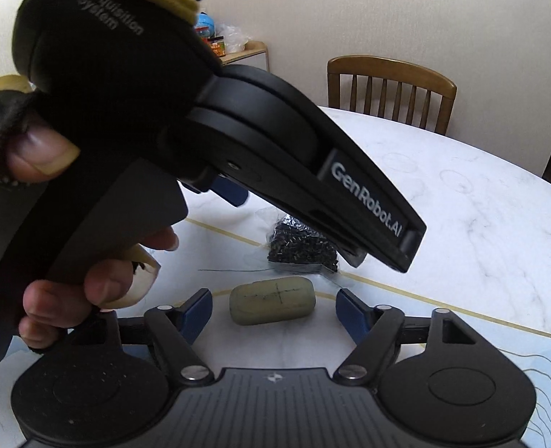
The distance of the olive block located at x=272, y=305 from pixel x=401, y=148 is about 26.7 cm.
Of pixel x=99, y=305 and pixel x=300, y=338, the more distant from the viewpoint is pixel x=300, y=338.
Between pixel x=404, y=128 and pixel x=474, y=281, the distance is 26.7 cm.
